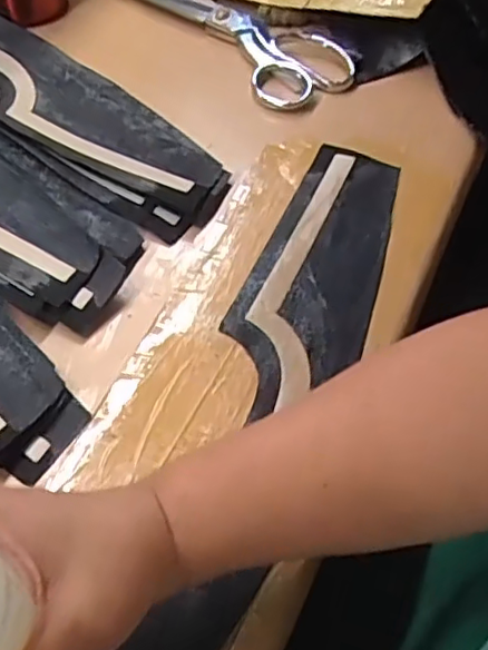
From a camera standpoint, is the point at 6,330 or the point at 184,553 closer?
the point at 184,553

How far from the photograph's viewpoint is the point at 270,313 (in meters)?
0.41

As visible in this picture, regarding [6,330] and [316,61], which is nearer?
[6,330]

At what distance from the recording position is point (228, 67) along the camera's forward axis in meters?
0.56

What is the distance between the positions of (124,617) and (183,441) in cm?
15.4

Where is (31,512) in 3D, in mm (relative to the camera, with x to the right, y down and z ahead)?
(-70, 62, 216)

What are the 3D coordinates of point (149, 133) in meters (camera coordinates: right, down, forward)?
(-0.069, -0.137, 0.489)

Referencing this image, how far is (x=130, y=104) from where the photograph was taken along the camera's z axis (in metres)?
0.51

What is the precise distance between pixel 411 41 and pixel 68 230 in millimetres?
288

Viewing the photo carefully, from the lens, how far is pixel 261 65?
54.0 cm

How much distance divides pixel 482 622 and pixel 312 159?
0.30 metres

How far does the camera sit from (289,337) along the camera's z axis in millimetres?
399

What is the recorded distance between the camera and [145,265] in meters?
0.44

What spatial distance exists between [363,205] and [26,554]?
1.076 feet

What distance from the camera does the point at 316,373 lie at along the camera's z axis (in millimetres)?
392

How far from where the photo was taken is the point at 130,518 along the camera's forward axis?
23.1cm

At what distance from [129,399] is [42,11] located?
0.39 metres

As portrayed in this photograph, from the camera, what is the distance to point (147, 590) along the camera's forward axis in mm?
223

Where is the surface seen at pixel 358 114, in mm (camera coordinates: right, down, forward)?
(80, -152, 519)

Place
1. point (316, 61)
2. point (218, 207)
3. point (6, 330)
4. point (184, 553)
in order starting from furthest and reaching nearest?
point (316, 61) → point (218, 207) → point (6, 330) → point (184, 553)

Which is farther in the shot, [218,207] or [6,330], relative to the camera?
[218,207]

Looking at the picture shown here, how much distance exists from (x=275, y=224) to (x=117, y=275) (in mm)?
112

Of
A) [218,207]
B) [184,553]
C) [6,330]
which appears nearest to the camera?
[184,553]
